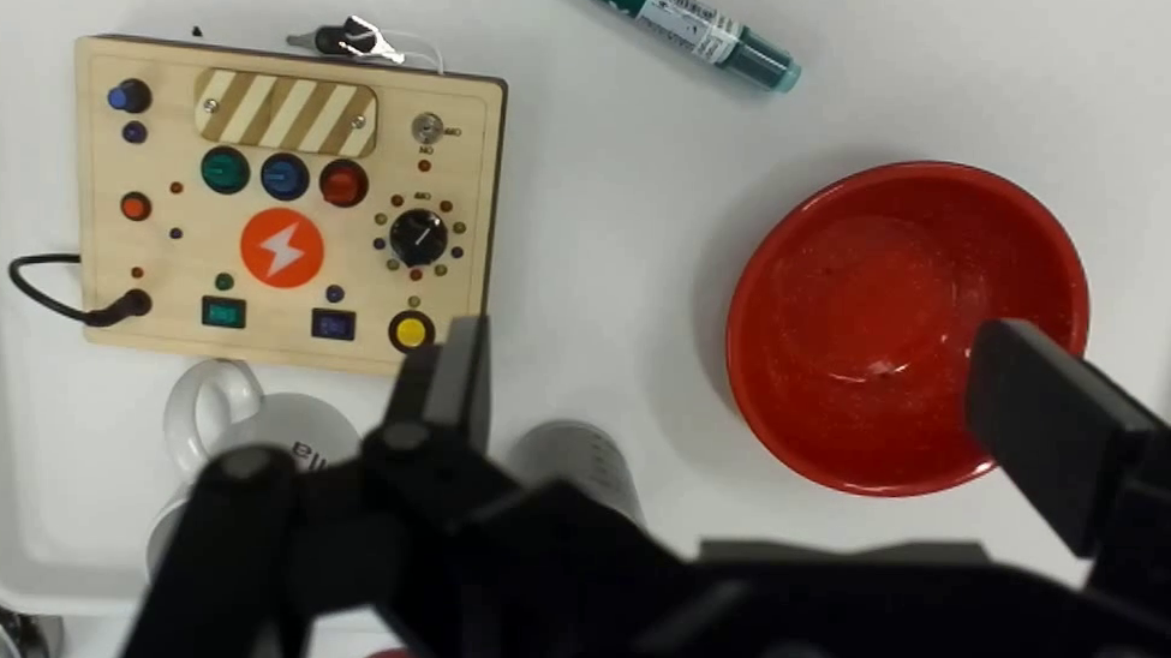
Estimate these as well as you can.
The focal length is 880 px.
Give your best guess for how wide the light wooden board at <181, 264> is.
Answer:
My estimate is 7.6 inches.
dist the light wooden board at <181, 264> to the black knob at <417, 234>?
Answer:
Looks like 4.6 inches.
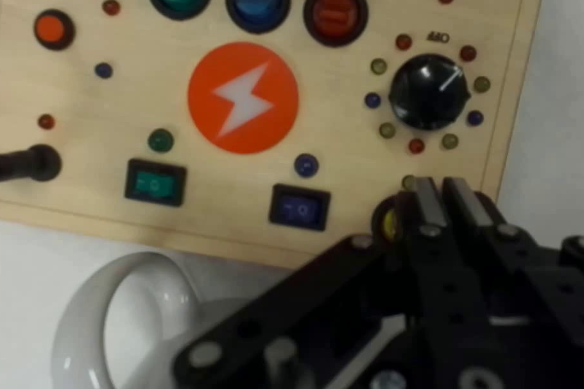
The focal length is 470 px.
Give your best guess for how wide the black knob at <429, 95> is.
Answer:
My estimate is 1.0 inches.
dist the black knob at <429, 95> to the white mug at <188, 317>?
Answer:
Looks like 5.1 inches.
